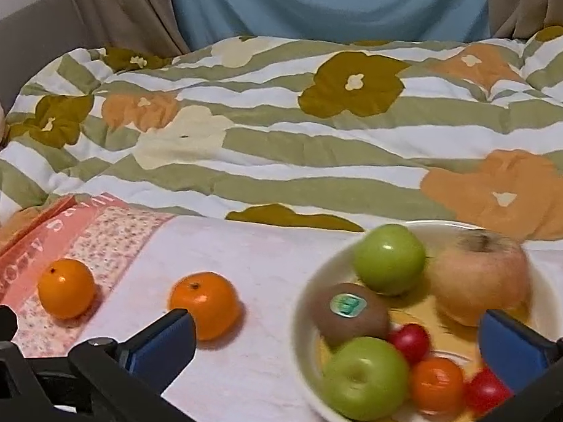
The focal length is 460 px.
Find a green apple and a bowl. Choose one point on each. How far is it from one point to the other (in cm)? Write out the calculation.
Green apple: pixel (366, 378), depth ≈ 25.7 cm
Bowl: pixel (455, 341), depth ≈ 31.8 cm
Gap in the image plane ≈ 7.0 cm
Depth gap = 31.8 − 25.7 = 6.1 cm
Total distance = √(gap in the image plane² + depth gap²) = √(7.0² + 6.1²) = 9.3 cm
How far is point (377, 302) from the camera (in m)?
0.31
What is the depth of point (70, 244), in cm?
48.6
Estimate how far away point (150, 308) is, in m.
0.39
